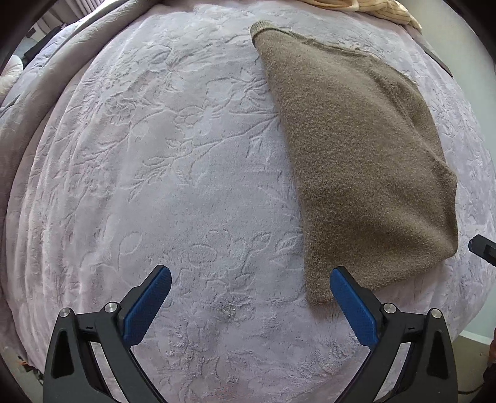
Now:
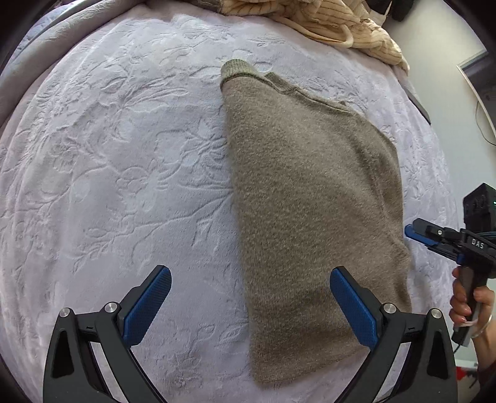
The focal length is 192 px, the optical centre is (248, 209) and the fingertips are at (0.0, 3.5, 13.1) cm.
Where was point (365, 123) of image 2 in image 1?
[380, 63]
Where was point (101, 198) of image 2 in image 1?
[160, 134]
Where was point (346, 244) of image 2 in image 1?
[383, 145]
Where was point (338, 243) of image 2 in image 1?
[375, 142]
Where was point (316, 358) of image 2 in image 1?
[374, 272]
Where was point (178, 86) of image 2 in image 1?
[217, 50]
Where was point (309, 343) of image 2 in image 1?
[364, 248]
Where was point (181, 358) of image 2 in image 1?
[234, 276]
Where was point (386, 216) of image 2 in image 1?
[419, 136]
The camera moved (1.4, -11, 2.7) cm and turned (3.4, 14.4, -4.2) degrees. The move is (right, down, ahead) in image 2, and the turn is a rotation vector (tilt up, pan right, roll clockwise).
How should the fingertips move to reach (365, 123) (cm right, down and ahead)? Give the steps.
Same point in image 1: (380, 63)
Lens distortion: too large to triangulate
Estimated depth ≈ 23.3 cm
Right of the camera ≈ 18.1 cm
Down from the camera ≈ -13.3 cm
From the fingertips = (right, down, depth) - fingertips = (18.1, -13.3, 23.3) - (0.0, 3.5, 13.1) = (18.1, -16.8, 10.2) cm
If I closed now, would that point be between the fingertips? no
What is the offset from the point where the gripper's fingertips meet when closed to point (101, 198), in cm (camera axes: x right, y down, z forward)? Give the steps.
Same point in image 1: (160, 134)
Lens distortion: too large to triangulate
Estimated depth ≈ 14.9 cm
Right of the camera ≈ -14.6 cm
Down from the camera ≈ -1.1 cm
From the fingertips = (right, down, depth) - fingertips = (-14.6, -1.1, 14.9) - (0.0, 3.5, 13.1) = (-14.6, -4.6, 1.8) cm
If I closed now, would that point be between the fingertips? no
